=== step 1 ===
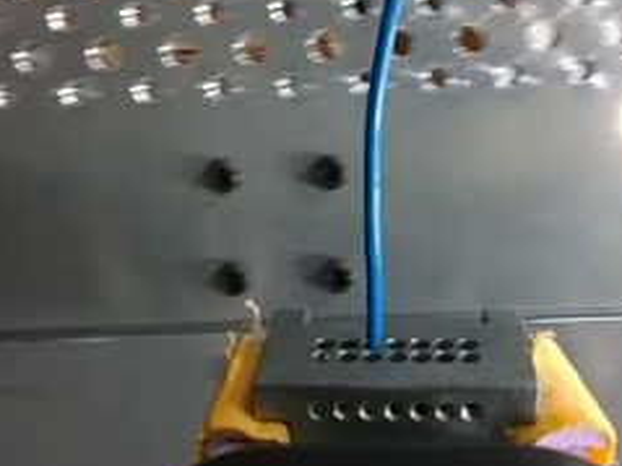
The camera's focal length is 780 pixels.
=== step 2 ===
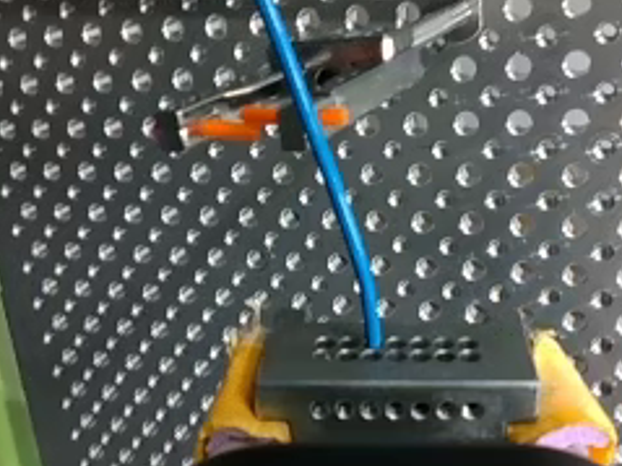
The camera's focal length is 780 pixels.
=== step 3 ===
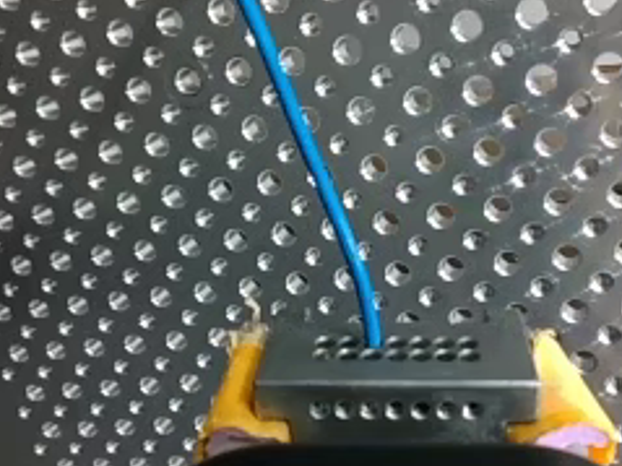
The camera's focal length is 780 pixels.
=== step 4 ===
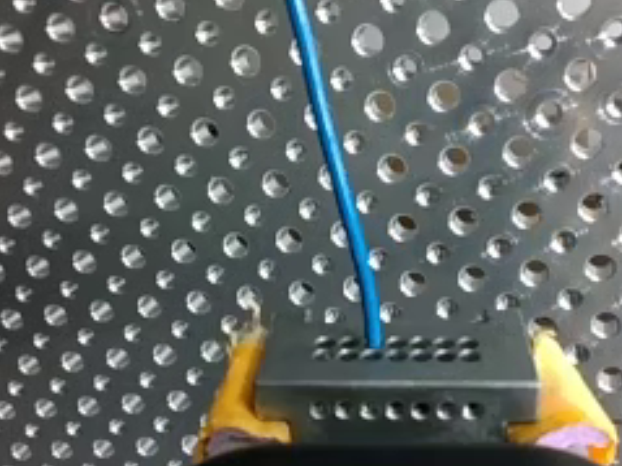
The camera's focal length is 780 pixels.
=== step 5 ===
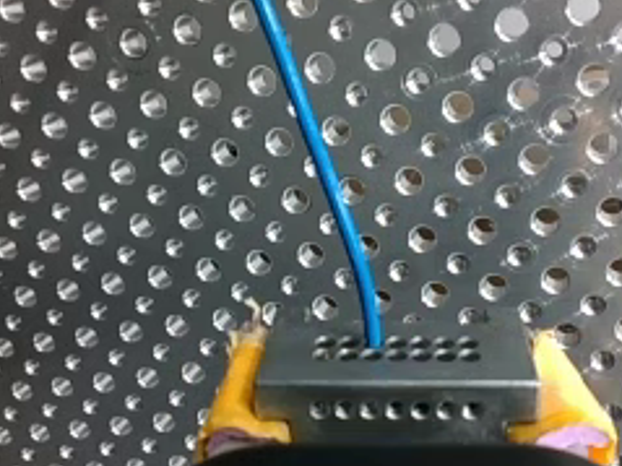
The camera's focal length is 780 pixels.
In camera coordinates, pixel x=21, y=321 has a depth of 0.320 m.
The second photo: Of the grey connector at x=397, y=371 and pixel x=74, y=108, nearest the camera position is the grey connector at x=397, y=371.
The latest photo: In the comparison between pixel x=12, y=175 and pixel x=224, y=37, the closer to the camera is pixel x=224, y=37.
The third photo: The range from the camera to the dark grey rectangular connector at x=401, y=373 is 0.110 m.
